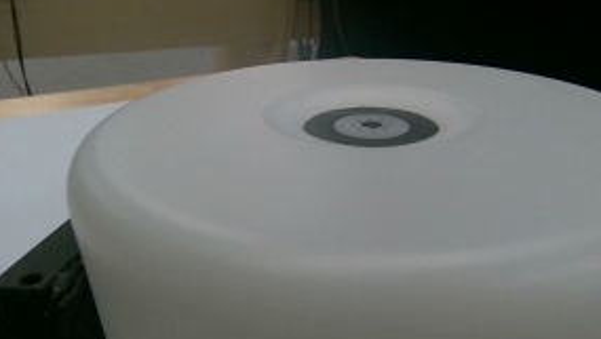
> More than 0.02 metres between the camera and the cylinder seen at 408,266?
yes
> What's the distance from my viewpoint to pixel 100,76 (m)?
1.623 metres
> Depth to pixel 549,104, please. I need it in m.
0.079 metres
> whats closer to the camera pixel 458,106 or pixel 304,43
pixel 458,106
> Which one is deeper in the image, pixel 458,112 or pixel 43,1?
pixel 43,1
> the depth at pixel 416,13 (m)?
1.280 metres
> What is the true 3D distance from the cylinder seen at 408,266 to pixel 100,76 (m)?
1.762 metres
